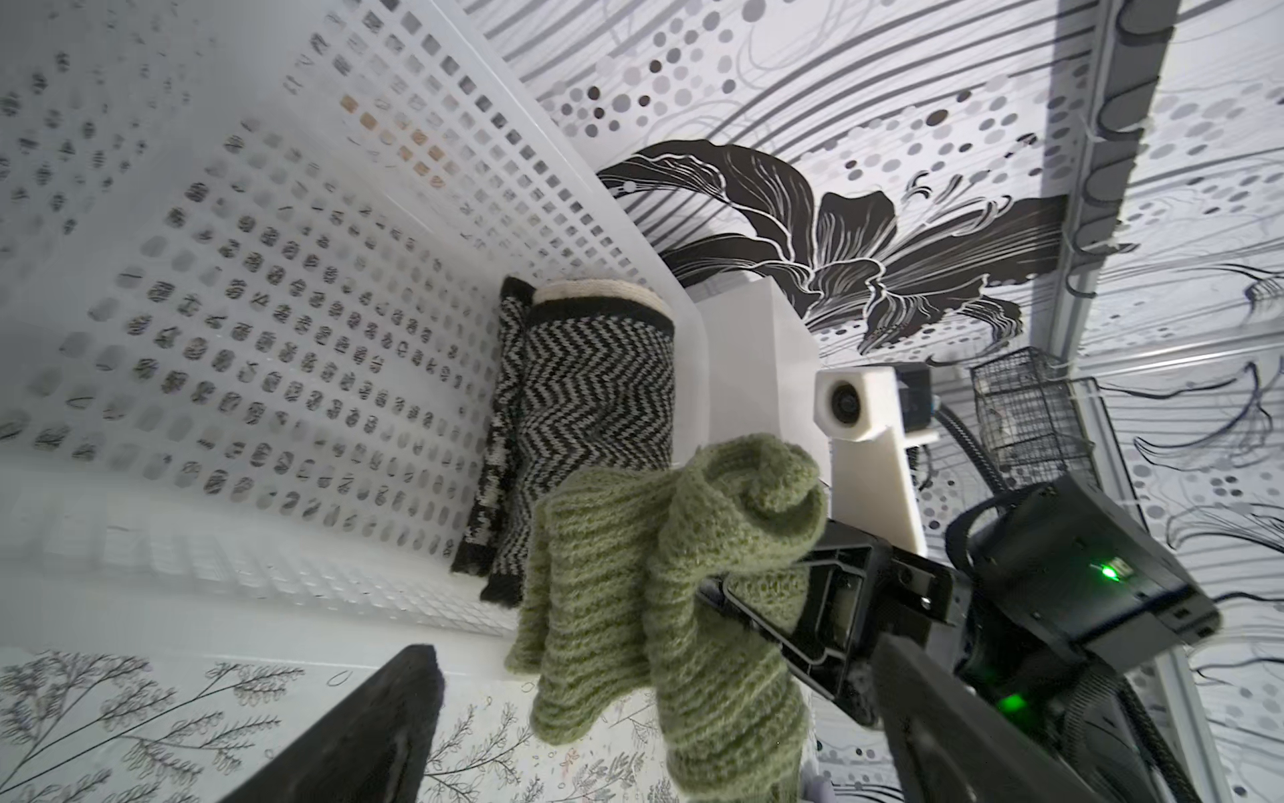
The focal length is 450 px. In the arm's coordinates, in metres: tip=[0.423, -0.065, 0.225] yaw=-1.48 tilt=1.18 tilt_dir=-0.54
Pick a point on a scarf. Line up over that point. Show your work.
Scarf: pixel (625, 591)
Where the gripper would land: (266, 625)
Gap right in the picture ≈ 0.053 m
Gap up in the picture ≈ 0.012 m
Picture right, in the arm's axes = (cos(yaw), sin(yaw)) = (cos(-1.48), sin(-1.48)) = (0.091, -0.996)
Picture up, in the arm's axes = (-sin(yaw), cos(yaw)) = (0.996, 0.091)
Move = gap right × picture right + gap up × picture up = 0.053 × (0.091, -0.996) + 0.012 × (0.996, 0.091) = (0.017, -0.052) m
New position = tip + move = (0.423, -0.065) + (0.017, -0.052) = (0.440, -0.117) m
Distance to move = √(0.017² + (-0.052)²) = 0.055 m
Already lined up (within 0.02 m)? 0.055 ≥ 0.02, so no
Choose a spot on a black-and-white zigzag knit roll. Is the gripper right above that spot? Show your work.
Black-and-white zigzag knit roll: pixel (597, 416)
Where the gripper would land: (266, 625)
Gap right in the picture ≈ 0.128 m
Gap up in the picture ≈ 0.116 m
Picture right, in the arm's axes = (cos(yaw), sin(yaw)) = (cos(-1.48), sin(-1.48)) = (0.091, -0.996)
Picture up, in the arm's axes = (-sin(yaw), cos(yaw)) = (0.996, 0.091)
Move = gap right × picture right + gap up × picture up = 0.128 × (0.091, -0.996) + 0.116 × (0.996, 0.091) = (0.127, -0.117) m
New position = tip + move = (0.423, -0.065) + (0.127, -0.117) = (0.550, -0.182) m
Distance to move = √(0.127² + (-0.117)²) = 0.173 m
Lined up (within 0.02 m)? 0.173 ≥ 0.02, so no
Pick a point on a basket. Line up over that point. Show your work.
Basket: pixel (277, 278)
Where the gripper would land: (266, 625)
Gap right in the picture ≈ -0.036 m (measured parallel to the ground, though from here the point appears right of the landing spot)
Gap up in the picture ≈ 0.156 m
Picture right, in the arm's axes = (cos(yaw), sin(yaw)) = (cos(-1.48), sin(-1.48)) = (0.091, -0.996)
Picture up, in the arm's axes = (-sin(yaw), cos(yaw)) = (0.996, 0.091)
Move = gap right × picture right + gap up × picture up = -0.036 × (0.091, -0.996) + 0.156 × (0.996, 0.091) = (0.152, 0.050) m
New position = tip + move = (0.423, -0.065) + (0.152, 0.050) = (0.575, -0.015) m
Distance to move = √(0.152² + 0.050²) = 0.160 m
Already lined up (within 0.02 m)? 0.160 ≥ 0.02, so no
